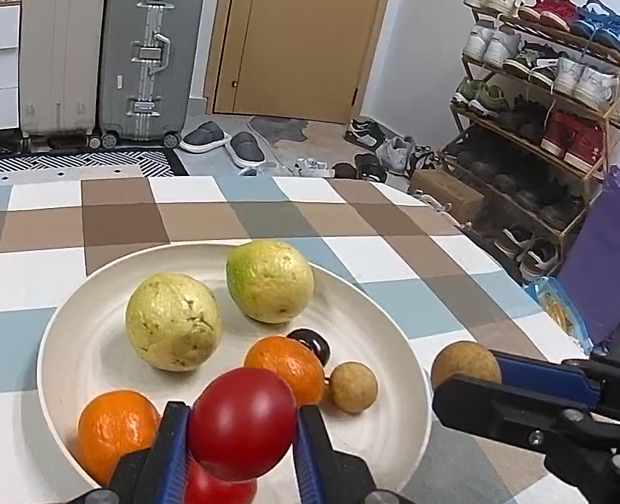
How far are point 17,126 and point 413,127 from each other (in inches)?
78.92

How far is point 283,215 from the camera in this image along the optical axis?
455 mm

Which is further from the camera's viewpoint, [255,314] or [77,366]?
[255,314]

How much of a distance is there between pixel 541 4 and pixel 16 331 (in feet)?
6.401

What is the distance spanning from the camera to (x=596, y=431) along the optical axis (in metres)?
0.126

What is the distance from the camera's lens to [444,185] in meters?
1.761

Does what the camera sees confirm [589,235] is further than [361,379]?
Yes

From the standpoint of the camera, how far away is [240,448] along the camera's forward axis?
0.345ft

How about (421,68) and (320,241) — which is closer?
(320,241)

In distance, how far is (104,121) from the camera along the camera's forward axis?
158.8 cm

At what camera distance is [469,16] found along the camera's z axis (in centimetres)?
199.1

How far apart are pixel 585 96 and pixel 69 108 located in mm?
1912

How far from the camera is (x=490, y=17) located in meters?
1.669

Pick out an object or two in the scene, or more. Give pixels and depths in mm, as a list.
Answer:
- cream plate (81, 347): 230 mm

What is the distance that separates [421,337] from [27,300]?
29.7 cm

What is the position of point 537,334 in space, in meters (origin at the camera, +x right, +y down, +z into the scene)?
(0.227, 0.074, 0.395)

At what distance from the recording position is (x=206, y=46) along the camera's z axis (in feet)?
6.965

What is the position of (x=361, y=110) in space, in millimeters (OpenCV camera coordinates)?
(344, -898, 2750)
